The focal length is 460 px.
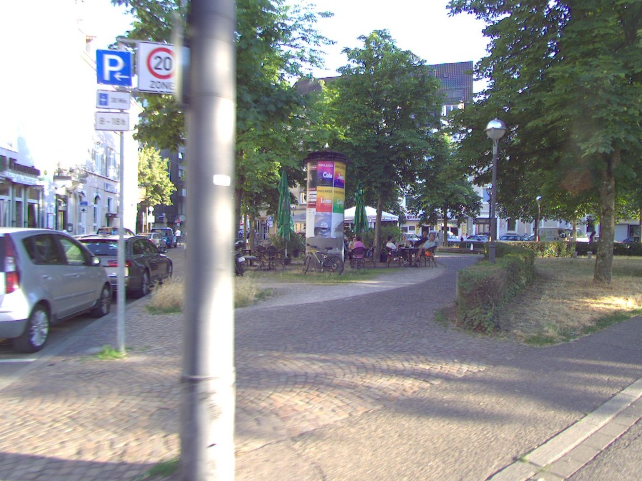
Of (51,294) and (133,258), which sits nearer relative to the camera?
(51,294)

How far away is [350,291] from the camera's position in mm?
10424

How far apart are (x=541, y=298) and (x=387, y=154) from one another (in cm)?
1070

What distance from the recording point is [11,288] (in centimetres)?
542

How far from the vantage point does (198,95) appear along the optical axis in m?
2.67

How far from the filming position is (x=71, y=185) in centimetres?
2962

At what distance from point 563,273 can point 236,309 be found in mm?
10981

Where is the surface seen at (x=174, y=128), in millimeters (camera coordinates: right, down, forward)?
(-3166, -2336, 9905)

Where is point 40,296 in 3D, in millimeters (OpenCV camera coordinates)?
(-3543, 682, 5785)

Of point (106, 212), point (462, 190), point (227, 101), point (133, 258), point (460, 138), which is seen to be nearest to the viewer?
point (227, 101)

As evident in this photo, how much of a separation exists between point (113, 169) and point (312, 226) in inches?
1150

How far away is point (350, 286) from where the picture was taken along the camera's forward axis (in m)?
11.4

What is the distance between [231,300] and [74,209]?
2700cm

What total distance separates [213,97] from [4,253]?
14.5ft

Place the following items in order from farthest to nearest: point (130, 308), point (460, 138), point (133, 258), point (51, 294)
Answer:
point (460, 138) → point (133, 258) → point (130, 308) → point (51, 294)

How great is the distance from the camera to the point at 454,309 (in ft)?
27.9

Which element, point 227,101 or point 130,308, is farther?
point 130,308

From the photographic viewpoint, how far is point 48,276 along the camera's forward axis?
609cm

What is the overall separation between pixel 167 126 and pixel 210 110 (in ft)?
24.8

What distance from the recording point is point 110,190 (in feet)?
125

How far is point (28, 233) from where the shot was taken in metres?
5.95

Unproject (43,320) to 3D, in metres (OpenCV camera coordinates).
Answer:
(-3.54, 0.98, 5.86)

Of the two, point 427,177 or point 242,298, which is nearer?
point 242,298
